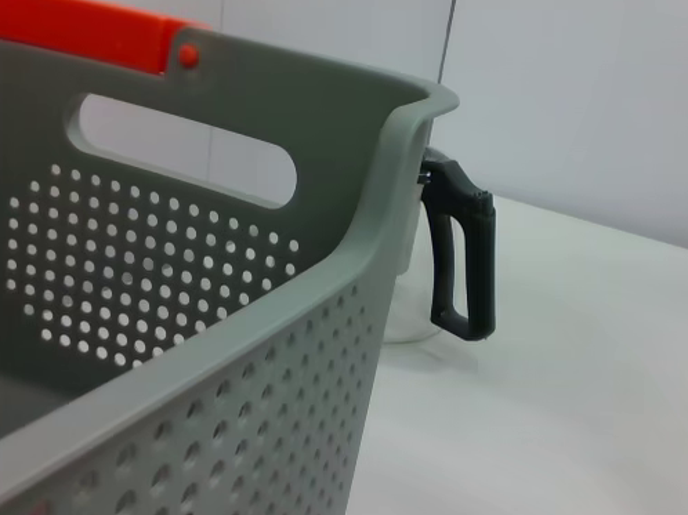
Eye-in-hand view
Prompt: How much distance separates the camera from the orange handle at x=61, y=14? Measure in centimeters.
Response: About 36.0 centimeters from the camera.

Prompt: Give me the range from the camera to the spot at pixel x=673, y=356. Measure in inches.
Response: Close to 22.7 inches.

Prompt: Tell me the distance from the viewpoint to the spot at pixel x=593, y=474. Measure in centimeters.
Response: Roughly 42.9 centimeters.

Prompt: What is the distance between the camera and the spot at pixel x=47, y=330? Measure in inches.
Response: Around 16.0 inches.

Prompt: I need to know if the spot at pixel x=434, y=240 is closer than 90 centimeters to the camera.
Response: Yes

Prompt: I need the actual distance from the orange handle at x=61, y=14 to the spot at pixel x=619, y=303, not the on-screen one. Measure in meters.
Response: Estimated: 0.464 meters.

